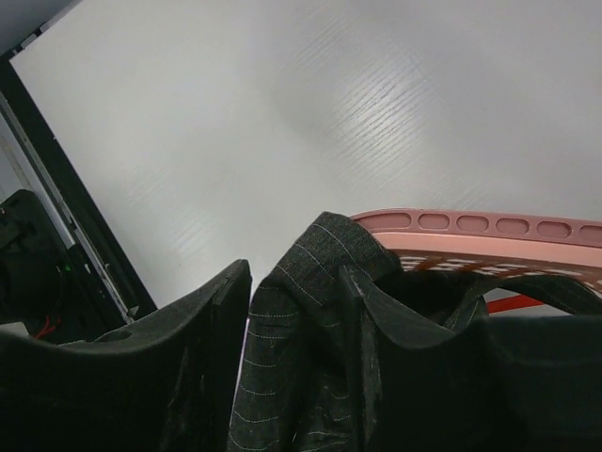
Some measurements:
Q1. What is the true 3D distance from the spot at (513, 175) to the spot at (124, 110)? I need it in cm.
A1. approx. 37.2 cm

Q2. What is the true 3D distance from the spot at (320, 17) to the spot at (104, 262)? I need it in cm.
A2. approx. 31.6 cm

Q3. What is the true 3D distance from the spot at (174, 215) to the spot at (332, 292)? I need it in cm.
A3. approx. 24.9 cm

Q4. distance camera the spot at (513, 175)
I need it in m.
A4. approx. 0.307 m

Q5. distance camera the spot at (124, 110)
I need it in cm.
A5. approx. 37.4 cm

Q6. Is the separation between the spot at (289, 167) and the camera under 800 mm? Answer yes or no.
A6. yes

